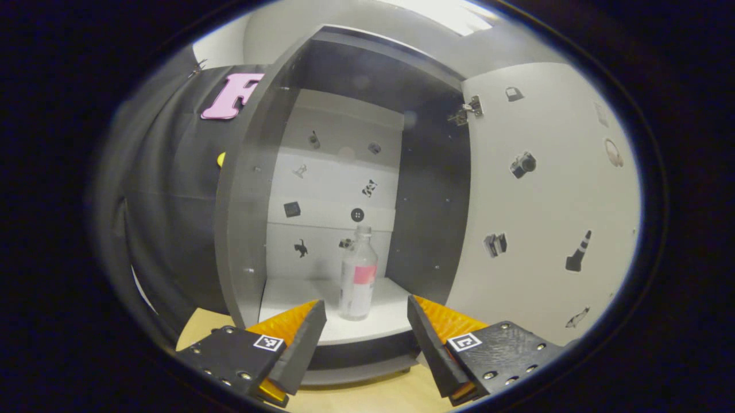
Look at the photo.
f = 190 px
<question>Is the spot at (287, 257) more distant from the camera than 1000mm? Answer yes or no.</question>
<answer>No.</answer>
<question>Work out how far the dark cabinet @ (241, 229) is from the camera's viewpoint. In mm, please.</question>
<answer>188mm.</answer>
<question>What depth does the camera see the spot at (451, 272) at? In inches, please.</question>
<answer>12.7in.</answer>
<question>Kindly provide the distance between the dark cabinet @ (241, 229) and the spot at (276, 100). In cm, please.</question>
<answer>22.0cm.</answer>
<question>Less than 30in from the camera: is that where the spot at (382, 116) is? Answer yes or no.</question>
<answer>Yes.</answer>
